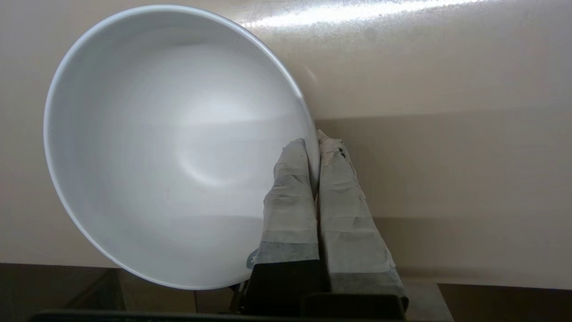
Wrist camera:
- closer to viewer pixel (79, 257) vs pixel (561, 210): pixel (561, 210)
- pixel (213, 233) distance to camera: 162 millimetres
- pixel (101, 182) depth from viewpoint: 148 millimetres
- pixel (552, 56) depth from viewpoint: 138 millimetres
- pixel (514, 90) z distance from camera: 144 millimetres
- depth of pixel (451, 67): 147 millimetres
